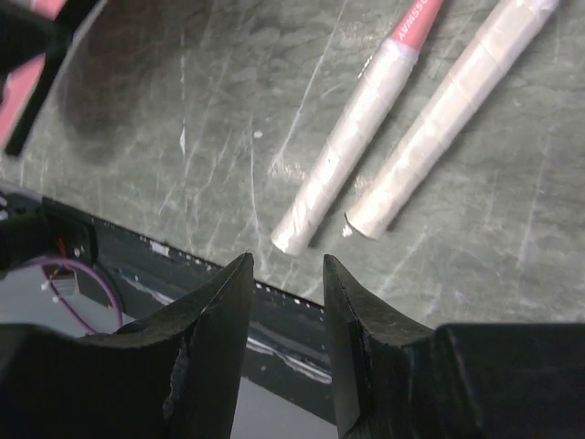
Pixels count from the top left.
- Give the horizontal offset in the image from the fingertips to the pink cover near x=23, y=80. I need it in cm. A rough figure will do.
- 18 centimeters left
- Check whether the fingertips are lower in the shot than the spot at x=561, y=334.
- no
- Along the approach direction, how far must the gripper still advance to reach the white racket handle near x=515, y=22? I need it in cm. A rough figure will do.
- 11 centimeters
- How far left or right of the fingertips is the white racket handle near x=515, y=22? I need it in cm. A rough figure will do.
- 11 centimeters right
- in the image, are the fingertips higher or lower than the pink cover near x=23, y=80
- lower
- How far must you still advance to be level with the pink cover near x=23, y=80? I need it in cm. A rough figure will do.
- 14 centimeters
